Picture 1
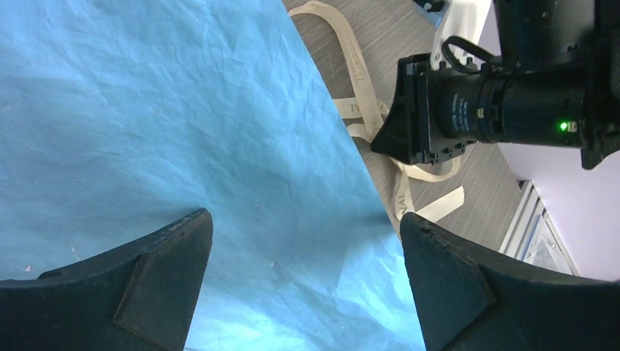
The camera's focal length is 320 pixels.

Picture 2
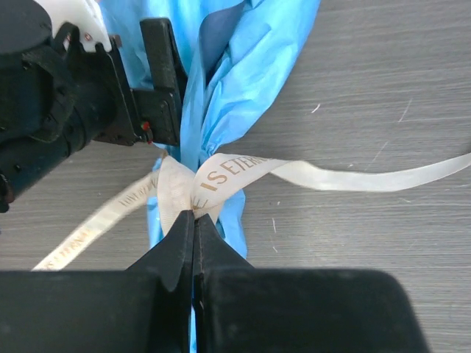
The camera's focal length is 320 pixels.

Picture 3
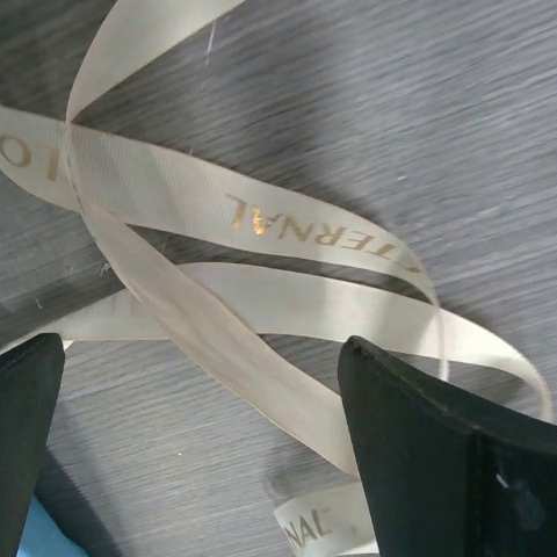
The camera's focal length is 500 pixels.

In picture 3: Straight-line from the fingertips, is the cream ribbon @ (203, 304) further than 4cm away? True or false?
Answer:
false
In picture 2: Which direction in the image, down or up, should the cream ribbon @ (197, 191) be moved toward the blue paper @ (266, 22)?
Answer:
up
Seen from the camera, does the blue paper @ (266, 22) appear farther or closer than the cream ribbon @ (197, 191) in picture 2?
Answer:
farther
